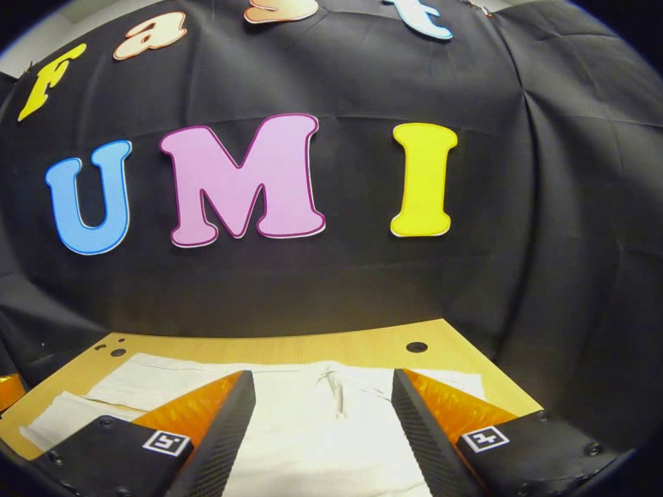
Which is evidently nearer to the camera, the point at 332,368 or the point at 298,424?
the point at 298,424

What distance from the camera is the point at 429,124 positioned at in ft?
1.887

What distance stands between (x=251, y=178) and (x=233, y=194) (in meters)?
0.054

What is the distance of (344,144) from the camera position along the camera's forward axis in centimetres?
56.1

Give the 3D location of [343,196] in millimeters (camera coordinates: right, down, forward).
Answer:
(27, -131, 592)

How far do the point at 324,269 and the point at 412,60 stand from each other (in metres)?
0.663

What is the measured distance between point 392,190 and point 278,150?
0.273 metres

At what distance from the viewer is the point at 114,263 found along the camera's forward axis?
550 mm

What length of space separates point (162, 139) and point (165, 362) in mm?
592

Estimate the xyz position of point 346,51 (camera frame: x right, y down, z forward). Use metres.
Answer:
(0.044, -0.539, 0.495)

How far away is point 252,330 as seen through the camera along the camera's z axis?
656 mm

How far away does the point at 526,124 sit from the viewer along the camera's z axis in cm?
62.4

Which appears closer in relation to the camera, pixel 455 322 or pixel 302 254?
pixel 302 254

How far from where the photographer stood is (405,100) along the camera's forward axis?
0.552 metres

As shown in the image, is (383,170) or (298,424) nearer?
(298,424)

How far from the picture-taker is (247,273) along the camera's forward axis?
0.608 meters

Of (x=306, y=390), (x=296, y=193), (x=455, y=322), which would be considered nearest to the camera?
(x=306, y=390)

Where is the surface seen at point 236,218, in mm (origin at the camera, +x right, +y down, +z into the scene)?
(-205, -75, 563)

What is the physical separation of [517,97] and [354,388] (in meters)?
1.031

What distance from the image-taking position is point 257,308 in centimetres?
64.0

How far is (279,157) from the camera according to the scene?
54.1 centimetres

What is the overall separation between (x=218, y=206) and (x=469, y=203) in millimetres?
625

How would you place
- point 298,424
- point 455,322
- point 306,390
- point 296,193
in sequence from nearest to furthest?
point 298,424 → point 306,390 → point 296,193 → point 455,322
